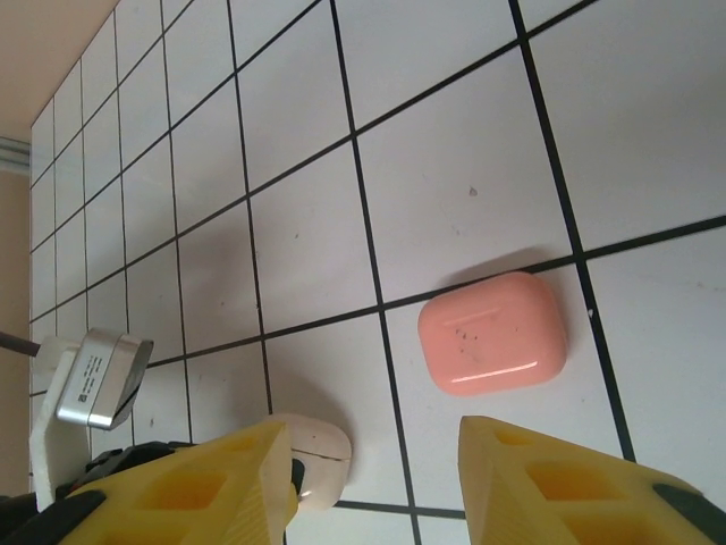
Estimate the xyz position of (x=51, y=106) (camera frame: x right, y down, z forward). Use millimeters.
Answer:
(-435, -239, 621)

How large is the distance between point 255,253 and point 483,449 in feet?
0.83

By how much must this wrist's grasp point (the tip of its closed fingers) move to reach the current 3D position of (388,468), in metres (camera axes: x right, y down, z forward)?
(0.011, 0.063, 0.134)

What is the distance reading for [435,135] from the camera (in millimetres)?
221

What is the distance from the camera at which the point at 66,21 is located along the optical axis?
50.6 cm

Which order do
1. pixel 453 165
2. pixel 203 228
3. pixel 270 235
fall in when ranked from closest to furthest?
1. pixel 453 165
2. pixel 270 235
3. pixel 203 228

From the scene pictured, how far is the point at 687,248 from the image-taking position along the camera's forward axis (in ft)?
0.50

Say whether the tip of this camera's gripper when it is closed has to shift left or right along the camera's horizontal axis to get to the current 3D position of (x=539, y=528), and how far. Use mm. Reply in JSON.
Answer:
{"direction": "right", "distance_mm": 19}

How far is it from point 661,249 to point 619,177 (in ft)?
0.10

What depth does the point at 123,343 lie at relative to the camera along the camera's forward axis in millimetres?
198

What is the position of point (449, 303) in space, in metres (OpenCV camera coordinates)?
(0.037, 0.011, 0.190)

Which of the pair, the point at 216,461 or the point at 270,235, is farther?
the point at 270,235

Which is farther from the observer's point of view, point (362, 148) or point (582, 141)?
point (362, 148)

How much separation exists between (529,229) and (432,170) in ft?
0.19

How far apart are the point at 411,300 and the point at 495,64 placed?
0.383ft

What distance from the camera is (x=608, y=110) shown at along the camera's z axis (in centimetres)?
17.2

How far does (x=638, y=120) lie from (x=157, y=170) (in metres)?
0.38

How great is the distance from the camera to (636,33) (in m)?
0.17

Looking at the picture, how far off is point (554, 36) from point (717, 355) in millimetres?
138

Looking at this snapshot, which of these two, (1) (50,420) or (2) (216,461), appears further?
(1) (50,420)

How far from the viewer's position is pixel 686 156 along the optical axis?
0.15 meters

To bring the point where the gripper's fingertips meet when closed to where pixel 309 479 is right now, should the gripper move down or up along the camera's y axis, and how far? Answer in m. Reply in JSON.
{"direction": "down", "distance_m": 0.068}

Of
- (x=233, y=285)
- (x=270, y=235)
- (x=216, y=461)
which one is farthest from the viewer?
(x=233, y=285)

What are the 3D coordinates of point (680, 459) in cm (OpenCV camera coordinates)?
(10.8, 6.2, 15.1)

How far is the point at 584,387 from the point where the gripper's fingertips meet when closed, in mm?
115

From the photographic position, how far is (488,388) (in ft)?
0.59

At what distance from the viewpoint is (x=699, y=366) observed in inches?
5.89
